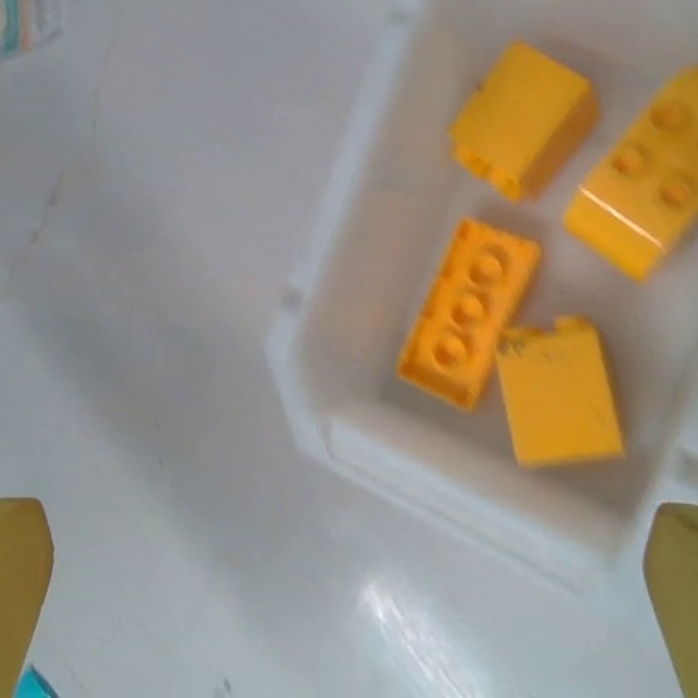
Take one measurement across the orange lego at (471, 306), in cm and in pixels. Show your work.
Real size ≈ 6.3 cm
Edge pixels: (433, 392), (505, 233)
Size in pixels = sqrt((505 - 433)^2 + (392 - 233)^2) = 175 px
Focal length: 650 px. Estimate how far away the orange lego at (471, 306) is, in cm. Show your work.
Depth = focal length * real size / size in pixels = 650 * 6.3 / 175 = 23.4 cm
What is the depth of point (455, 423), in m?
0.24
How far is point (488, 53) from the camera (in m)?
0.23
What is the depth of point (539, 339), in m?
0.20
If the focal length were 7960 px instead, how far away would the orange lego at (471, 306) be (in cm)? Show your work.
Depth = focal length * real size / size in pixels = 7960 * 6.3 / 175 = 286.6 cm
